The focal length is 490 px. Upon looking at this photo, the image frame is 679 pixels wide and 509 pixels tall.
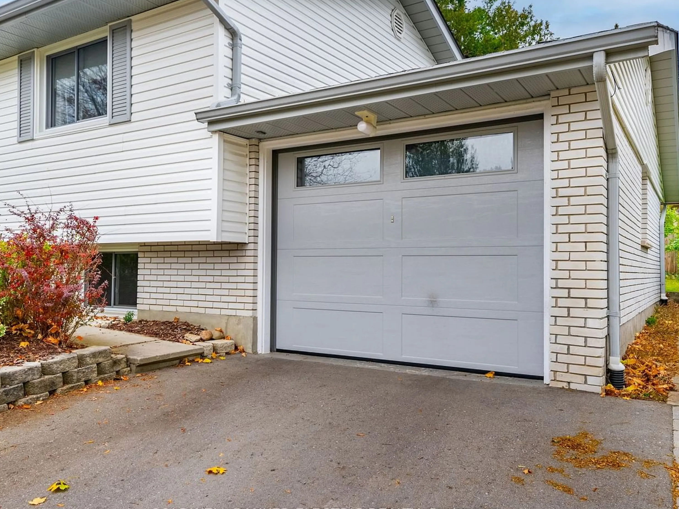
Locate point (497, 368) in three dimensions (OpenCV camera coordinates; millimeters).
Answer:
(1535, 1105, 4837)

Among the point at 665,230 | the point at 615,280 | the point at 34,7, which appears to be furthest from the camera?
the point at 665,230

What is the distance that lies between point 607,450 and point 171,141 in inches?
211

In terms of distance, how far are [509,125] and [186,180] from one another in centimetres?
363

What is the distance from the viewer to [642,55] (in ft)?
12.2

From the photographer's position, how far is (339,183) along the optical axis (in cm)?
573

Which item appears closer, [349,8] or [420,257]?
[420,257]

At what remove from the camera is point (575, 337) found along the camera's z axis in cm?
437

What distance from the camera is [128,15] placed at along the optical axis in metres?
6.35

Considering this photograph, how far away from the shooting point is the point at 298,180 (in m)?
5.99

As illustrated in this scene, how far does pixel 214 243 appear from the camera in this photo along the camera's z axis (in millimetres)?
6170

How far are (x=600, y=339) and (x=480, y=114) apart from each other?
233cm

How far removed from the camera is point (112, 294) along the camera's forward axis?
7.69m

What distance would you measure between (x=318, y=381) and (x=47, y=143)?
5560mm

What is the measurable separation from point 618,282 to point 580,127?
1.41 metres

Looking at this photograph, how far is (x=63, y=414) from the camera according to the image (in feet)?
12.2

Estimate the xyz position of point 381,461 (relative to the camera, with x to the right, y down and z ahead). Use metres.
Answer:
(0.25, 1.25, 2.98)

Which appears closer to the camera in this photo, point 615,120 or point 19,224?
point 615,120

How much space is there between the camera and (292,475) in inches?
110

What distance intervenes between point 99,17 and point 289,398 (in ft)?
18.3

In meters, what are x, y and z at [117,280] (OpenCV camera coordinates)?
(-3.50, 0.41, 7.64)

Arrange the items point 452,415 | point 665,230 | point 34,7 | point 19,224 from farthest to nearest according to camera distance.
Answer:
point 665,230, point 19,224, point 34,7, point 452,415
